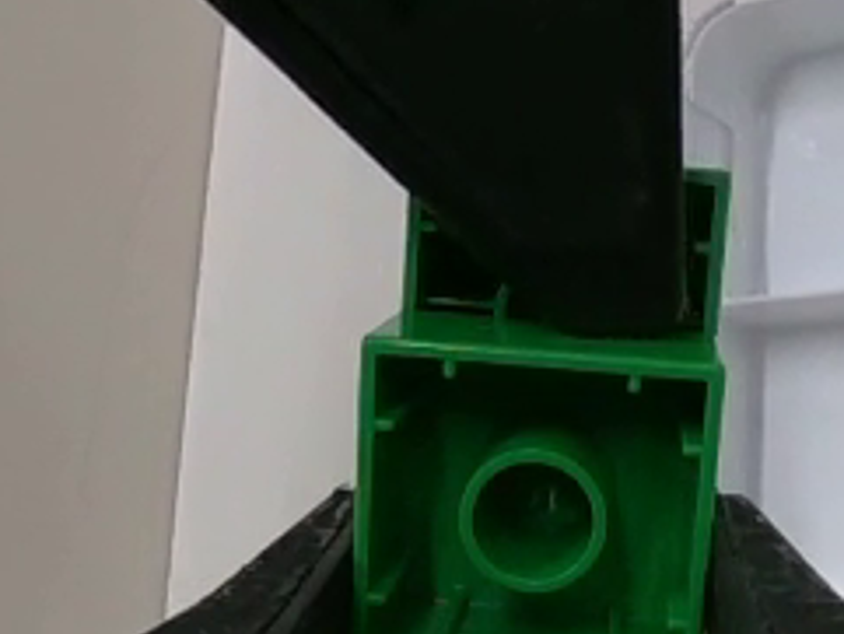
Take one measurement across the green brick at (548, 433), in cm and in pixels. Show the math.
True size: about 3.1 cm
Endpoints: (363, 427), (716, 440)
Size in the image = sqrt((716 - 363)^2 + (440 - 427)^2) = 353 px
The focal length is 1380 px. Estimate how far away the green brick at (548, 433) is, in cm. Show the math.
Depth = focal length * true size / size in the image = 1380 * 3.1 / 353 = 12.1 cm
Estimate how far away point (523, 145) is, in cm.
11.8
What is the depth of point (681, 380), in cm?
12.4
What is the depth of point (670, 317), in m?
0.124
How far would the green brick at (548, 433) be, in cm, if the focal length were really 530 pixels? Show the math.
Depth = focal length * true size / size in the image = 530 * 3.1 / 353 = 4.7 cm
